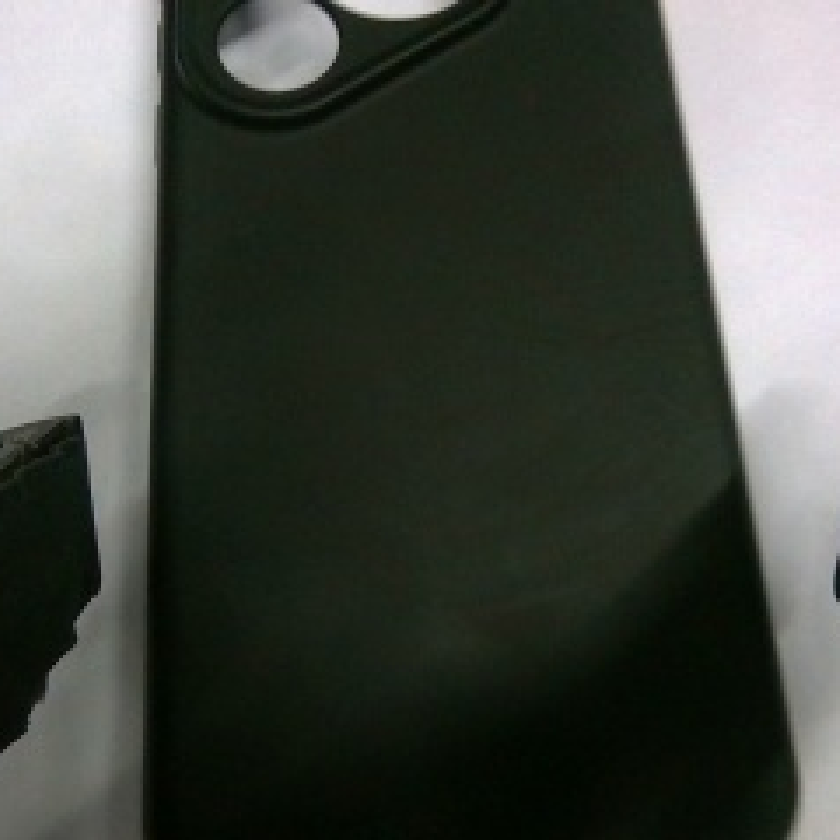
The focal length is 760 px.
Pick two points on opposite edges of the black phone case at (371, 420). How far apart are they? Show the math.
Actual size ≈ 7.9 cm
Edge pixels: (155, 420), (729, 420)
Size in pixels = 729 - 155 = 574 px
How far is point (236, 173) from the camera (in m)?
0.111
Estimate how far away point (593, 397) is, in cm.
9.5
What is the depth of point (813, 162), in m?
0.119
